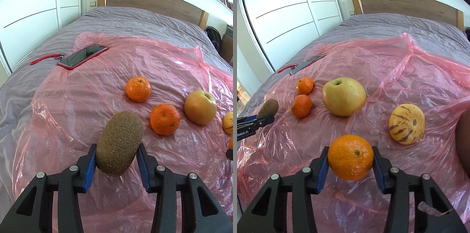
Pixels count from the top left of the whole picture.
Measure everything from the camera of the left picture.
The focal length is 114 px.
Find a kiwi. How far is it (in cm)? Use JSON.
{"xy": [120, 143], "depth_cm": 10.0}
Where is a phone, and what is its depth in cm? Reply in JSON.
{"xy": [82, 56], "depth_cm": 28.3}
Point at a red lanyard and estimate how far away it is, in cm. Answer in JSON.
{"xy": [39, 59], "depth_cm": 27.2}
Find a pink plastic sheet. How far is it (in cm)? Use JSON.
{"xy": [82, 103], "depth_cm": 17.2}
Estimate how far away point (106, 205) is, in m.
0.102
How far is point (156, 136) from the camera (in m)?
0.162
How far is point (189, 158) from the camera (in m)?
0.135
